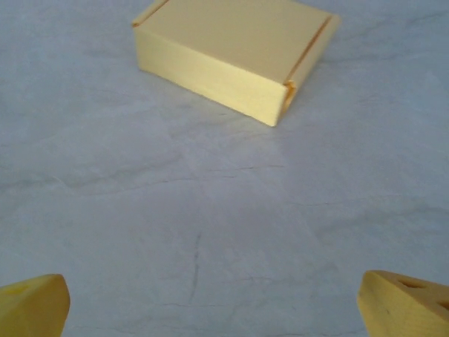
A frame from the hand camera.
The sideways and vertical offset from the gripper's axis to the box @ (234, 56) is 2 centimetres right and 6 centimetres up.
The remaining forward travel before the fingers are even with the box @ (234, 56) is 19 centimetres.
